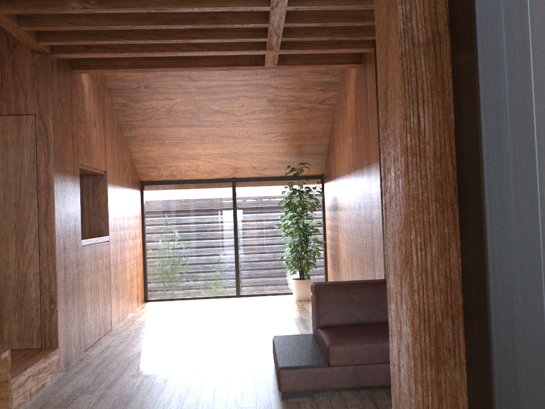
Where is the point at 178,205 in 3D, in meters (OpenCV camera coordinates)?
(-1.23, 0.01, 6.85)

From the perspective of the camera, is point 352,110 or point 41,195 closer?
point 41,195

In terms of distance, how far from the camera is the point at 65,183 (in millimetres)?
4031

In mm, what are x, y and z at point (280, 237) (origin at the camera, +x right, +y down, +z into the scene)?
(110, 439, 6899)

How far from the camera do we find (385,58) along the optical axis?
61 centimetres

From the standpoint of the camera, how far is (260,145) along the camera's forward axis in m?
6.32

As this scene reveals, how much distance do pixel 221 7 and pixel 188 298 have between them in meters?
4.49

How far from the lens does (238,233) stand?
6.87m

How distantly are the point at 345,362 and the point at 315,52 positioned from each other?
230cm

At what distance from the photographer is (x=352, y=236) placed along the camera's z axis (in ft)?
16.7

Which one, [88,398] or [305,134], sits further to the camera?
[305,134]

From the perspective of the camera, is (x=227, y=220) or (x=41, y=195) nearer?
(x=41, y=195)

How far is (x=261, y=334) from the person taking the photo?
184 inches

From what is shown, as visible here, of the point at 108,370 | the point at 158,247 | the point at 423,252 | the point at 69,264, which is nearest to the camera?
the point at 423,252

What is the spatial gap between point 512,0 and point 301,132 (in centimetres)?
571

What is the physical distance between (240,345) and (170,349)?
0.56 m

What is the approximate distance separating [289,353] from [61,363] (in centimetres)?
172

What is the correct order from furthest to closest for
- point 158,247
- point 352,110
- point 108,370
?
point 158,247 → point 352,110 → point 108,370

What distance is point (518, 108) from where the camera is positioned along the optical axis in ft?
1.55

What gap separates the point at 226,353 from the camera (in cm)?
408

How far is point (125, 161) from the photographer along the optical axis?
6010mm

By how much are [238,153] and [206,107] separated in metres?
0.89

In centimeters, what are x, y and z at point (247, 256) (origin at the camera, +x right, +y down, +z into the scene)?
(-32, 68, 687)
